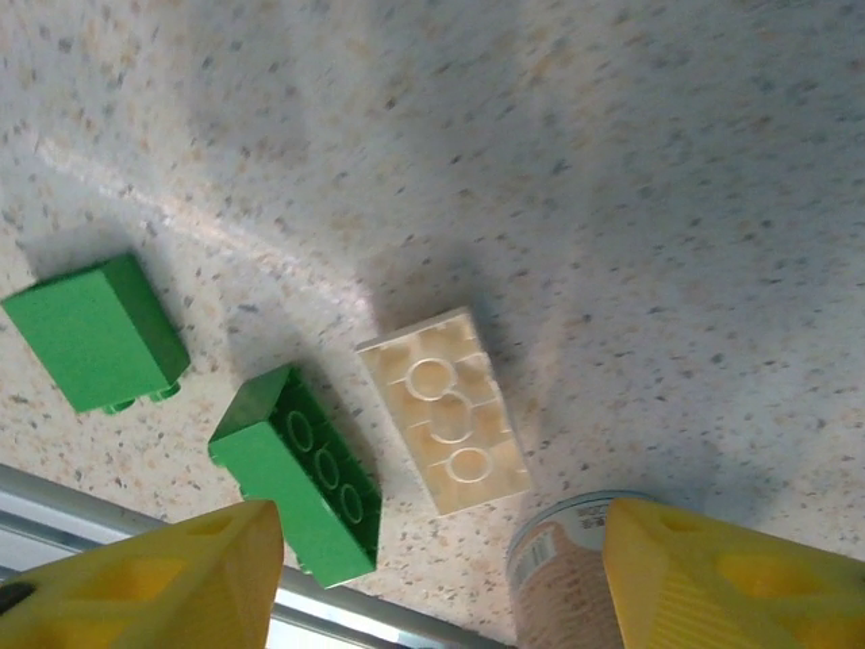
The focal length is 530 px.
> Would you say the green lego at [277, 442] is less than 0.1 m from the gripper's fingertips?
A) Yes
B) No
A
